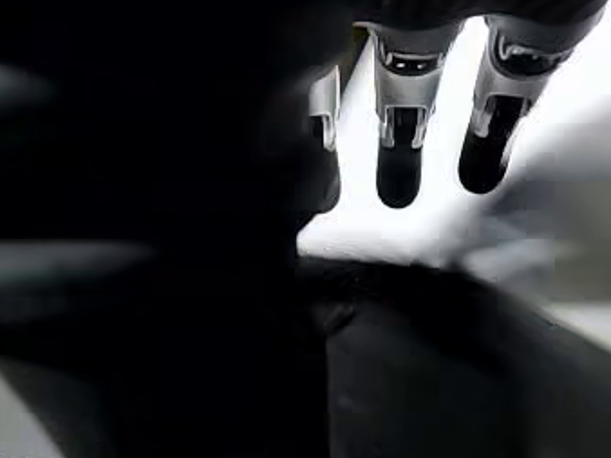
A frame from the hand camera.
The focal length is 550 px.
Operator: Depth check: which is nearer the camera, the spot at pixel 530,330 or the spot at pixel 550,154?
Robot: the spot at pixel 530,330
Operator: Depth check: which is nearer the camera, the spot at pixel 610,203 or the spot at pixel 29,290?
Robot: the spot at pixel 29,290
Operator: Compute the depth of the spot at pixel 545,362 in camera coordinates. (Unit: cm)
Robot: 6.9 centimetres
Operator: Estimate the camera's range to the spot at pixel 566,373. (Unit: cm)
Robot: 6.6 centimetres
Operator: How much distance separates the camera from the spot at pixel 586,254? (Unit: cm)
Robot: 7.7 centimetres
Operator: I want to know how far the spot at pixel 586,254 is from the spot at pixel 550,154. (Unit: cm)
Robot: 5.9 centimetres
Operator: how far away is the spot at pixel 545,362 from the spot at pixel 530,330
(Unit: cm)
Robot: 0.6 centimetres
